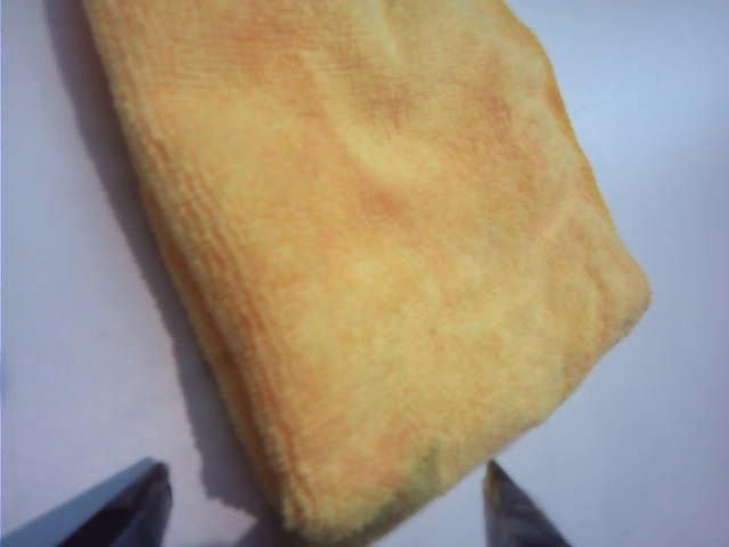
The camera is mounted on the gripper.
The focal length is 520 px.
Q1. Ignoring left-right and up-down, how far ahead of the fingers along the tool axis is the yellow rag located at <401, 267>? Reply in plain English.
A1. The forward offset of the yellow rag located at <401, 267> from the gripper's fingertips along the approach axis is 48 millimeters.

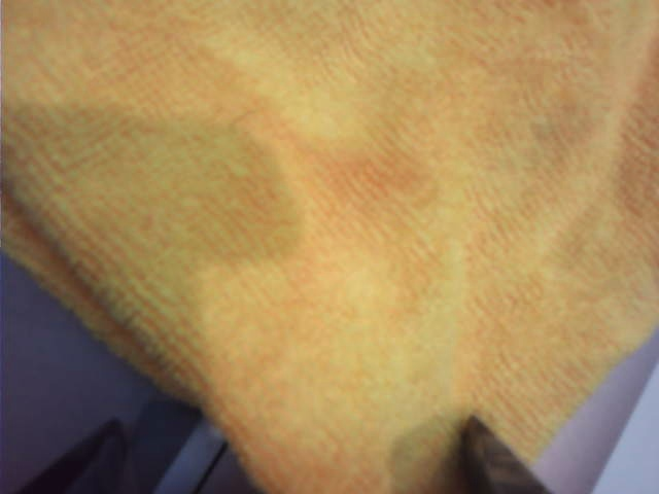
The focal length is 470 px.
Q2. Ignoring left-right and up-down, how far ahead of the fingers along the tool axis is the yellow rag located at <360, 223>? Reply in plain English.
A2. The forward offset of the yellow rag located at <360, 223> from the gripper's fingertips along the approach axis is 22 millimeters.

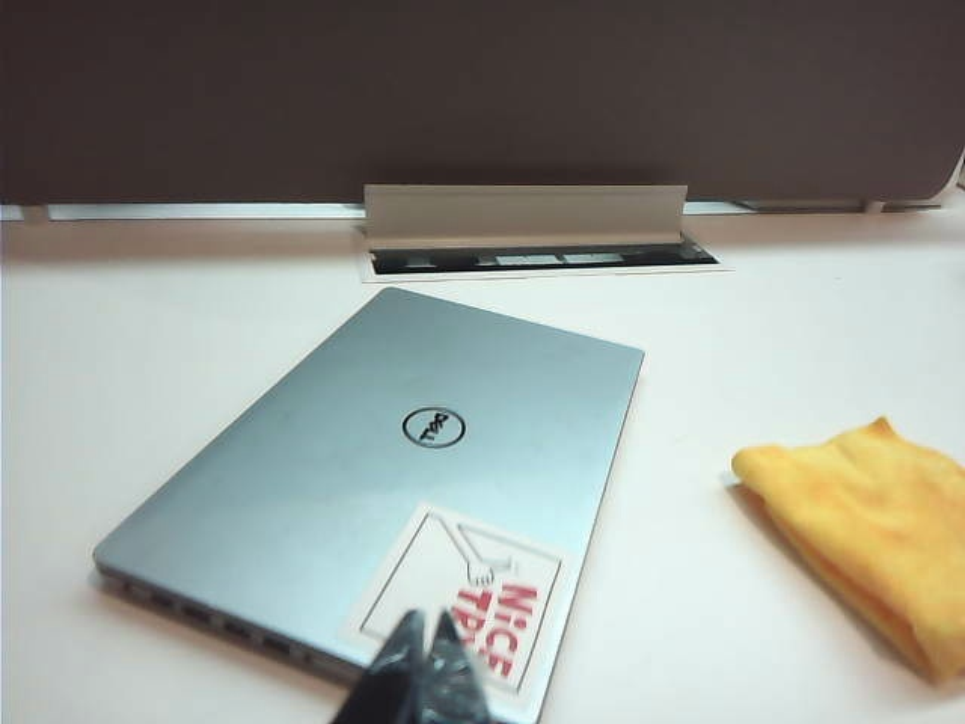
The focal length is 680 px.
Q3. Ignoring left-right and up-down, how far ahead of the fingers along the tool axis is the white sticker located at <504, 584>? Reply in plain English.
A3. The forward offset of the white sticker located at <504, 584> from the gripper's fingertips along the approach axis is 182 millimeters.

